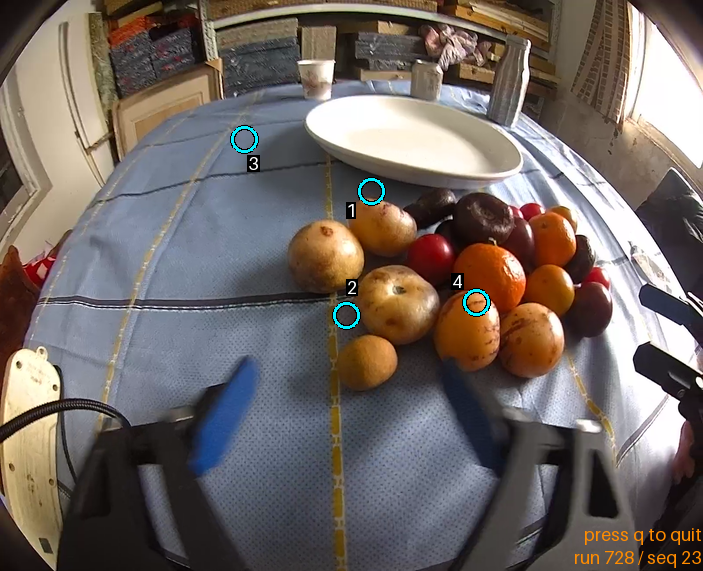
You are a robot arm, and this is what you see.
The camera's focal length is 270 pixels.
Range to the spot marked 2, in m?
0.158 m
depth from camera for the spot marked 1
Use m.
0.232 m
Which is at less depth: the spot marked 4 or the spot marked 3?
the spot marked 4
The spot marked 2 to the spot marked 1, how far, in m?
0.129 m
